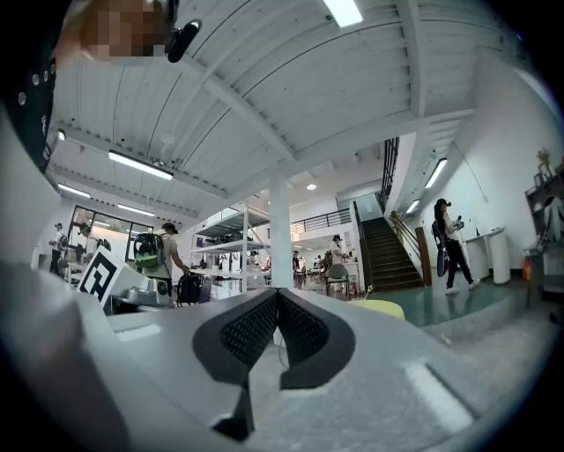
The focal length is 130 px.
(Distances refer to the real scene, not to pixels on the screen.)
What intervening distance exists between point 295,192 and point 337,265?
697.4 cm

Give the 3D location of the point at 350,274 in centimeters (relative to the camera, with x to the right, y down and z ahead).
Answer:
(172.2, 124.1, 291.2)

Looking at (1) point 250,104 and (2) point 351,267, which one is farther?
(2) point 351,267

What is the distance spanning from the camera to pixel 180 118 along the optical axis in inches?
47.29

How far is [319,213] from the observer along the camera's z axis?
7.839m

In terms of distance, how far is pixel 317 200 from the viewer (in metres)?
8.075

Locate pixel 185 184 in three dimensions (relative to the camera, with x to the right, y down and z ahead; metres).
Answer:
(-1.909, -0.793, 2.320)

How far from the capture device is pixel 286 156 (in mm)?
1965

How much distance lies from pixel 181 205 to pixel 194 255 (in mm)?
3034

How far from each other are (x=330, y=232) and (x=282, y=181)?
566.6cm

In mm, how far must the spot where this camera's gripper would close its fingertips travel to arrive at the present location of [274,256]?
1749

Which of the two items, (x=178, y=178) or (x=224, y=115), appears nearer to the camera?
(x=224, y=115)

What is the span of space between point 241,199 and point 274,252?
170.1cm

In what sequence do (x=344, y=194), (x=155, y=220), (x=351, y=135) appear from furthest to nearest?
(x=344, y=194)
(x=155, y=220)
(x=351, y=135)

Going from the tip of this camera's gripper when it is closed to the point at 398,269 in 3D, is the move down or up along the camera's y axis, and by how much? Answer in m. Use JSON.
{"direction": "down", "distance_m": 1.096}

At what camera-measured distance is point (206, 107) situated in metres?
1.183

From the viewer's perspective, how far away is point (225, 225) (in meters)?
2.247

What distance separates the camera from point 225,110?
4.180 feet

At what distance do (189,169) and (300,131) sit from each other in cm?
213.7

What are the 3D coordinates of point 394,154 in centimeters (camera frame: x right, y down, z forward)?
(293.3, -176.7, 255.2)

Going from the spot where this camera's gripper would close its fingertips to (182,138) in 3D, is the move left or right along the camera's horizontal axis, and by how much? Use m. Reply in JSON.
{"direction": "left", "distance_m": 1.424}

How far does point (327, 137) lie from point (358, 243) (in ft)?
7.859

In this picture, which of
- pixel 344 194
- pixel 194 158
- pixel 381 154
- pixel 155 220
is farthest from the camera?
pixel 344 194

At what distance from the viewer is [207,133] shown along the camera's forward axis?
155.0cm

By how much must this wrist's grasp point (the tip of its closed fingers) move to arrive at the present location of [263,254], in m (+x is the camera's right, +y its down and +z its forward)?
(-1.062, 2.087, 8.766)

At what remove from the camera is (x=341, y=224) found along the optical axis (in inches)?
265.18

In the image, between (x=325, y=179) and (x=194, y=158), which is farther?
(x=325, y=179)
